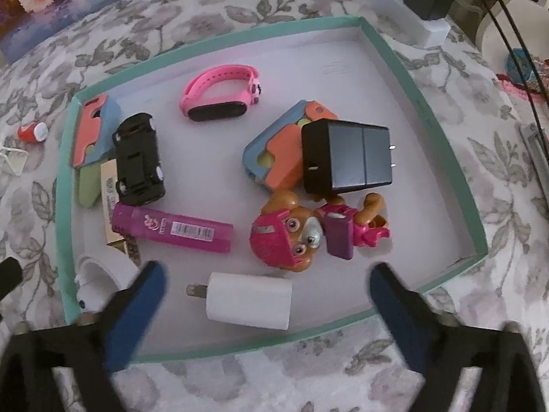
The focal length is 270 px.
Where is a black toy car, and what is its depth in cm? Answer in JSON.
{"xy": [139, 160], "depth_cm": 17.0}
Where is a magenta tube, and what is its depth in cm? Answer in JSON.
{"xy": [173, 226], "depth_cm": 15.9}
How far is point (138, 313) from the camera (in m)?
0.079
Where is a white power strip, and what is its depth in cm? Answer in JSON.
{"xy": [406, 9], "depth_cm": 21.8}
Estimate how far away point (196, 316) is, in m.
0.160
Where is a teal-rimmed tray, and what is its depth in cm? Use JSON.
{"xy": [402, 65], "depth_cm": 18.2}
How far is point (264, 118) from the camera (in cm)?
20.3
